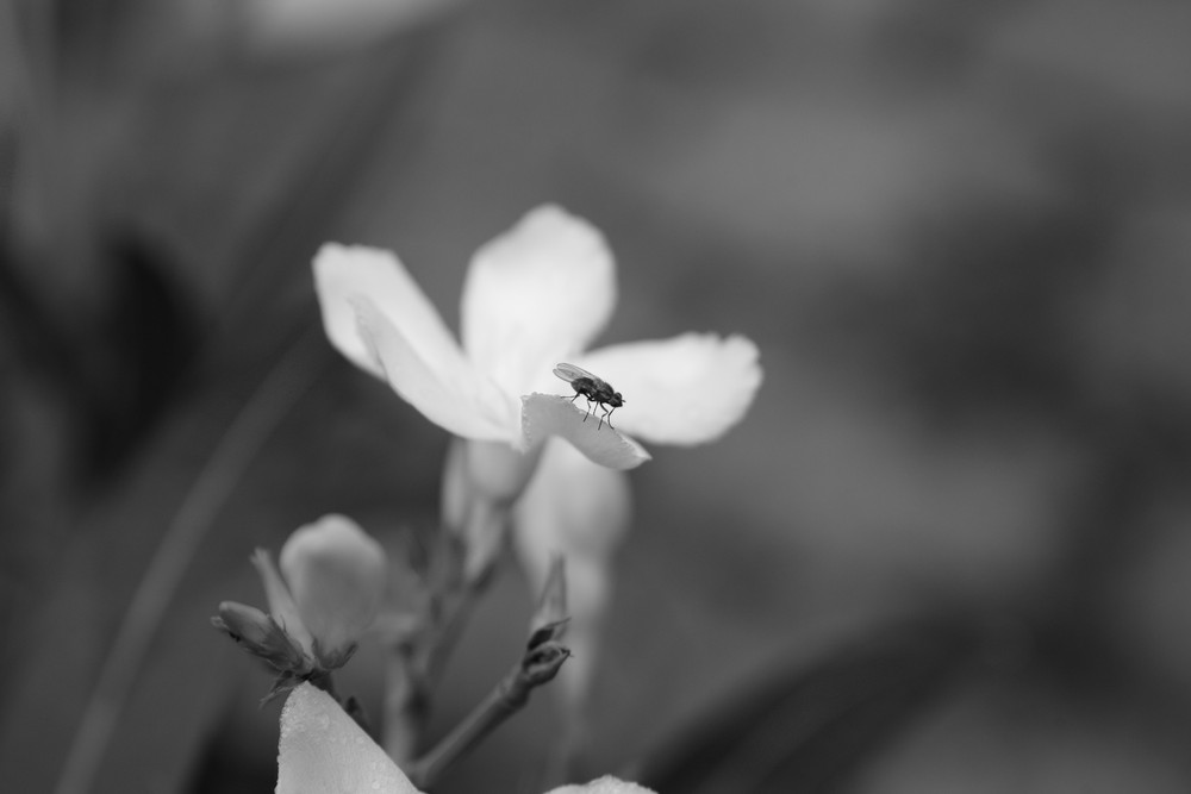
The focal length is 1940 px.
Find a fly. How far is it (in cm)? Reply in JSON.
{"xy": [591, 392], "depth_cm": 16.7}
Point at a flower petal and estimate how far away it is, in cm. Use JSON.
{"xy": [536, 298], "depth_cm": 18.3}
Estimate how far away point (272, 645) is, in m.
0.149
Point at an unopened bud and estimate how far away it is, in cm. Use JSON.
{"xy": [335, 582], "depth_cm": 16.5}
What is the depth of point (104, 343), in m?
0.245
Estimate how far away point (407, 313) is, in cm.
17.0
